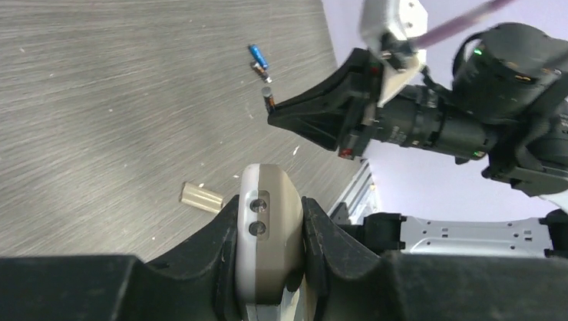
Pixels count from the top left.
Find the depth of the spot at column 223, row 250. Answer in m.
around 0.086 m
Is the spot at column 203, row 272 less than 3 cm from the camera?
no
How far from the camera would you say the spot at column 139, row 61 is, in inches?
around 13.3 in
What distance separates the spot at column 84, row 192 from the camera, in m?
around 0.279 m
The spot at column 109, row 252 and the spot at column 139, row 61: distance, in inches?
around 7.5 in
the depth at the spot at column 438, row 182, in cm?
around 82.0 cm
